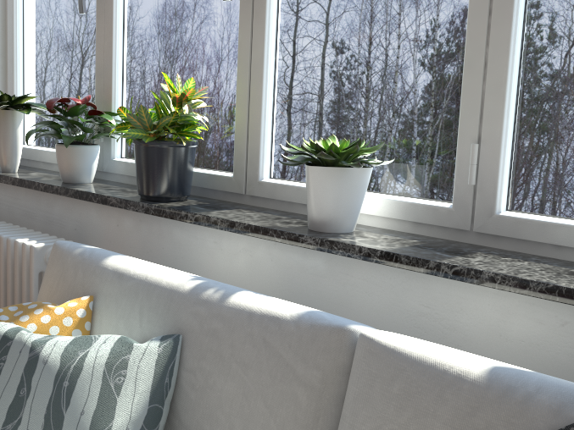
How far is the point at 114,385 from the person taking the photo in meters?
1.47

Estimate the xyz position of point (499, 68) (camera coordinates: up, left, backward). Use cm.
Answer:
(33, -47, -168)

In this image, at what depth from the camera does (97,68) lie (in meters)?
2.75

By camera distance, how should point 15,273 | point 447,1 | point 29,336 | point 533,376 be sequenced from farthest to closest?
point 15,273, point 447,1, point 29,336, point 533,376

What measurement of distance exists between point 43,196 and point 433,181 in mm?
1455

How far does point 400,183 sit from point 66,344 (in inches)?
35.8

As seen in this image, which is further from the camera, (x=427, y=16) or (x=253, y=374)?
(x=427, y=16)

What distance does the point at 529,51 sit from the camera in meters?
1.67

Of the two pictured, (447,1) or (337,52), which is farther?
(337,52)

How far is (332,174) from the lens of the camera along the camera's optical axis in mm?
1791

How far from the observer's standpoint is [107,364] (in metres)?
1.49

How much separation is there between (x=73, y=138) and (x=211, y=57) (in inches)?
21.2

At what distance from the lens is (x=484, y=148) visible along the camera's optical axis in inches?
67.7

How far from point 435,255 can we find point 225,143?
3.18 feet

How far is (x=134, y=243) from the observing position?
2301 millimetres

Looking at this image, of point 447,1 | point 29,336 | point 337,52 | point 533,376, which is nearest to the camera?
point 533,376

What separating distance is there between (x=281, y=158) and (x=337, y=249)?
0.57 m

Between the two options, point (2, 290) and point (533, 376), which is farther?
point (2, 290)

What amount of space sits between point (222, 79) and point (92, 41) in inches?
29.2

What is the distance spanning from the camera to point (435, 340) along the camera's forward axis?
1591 mm

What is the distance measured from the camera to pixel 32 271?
2.30m

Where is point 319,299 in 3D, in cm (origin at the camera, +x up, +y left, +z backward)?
(-20, -8, -180)

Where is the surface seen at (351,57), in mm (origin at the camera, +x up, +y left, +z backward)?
(419, -172, -2007)
